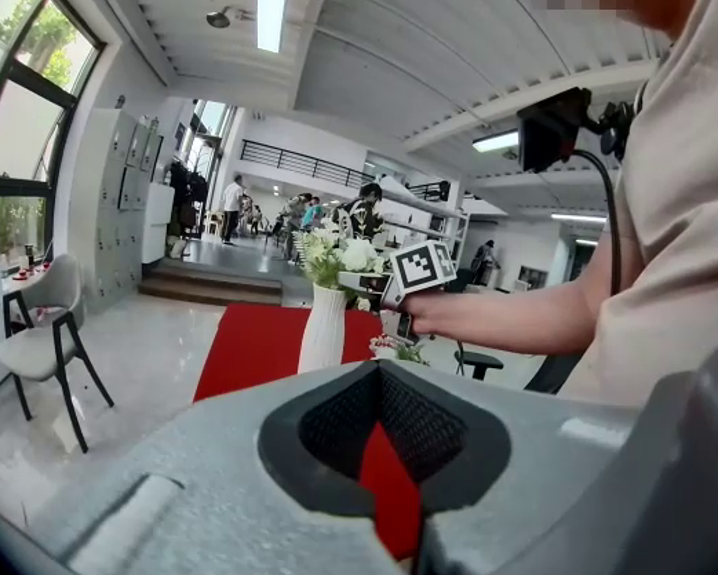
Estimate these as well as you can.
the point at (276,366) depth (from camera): 0.52 m
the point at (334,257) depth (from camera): 0.36 m
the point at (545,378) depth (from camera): 0.75 m
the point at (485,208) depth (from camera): 4.52 m
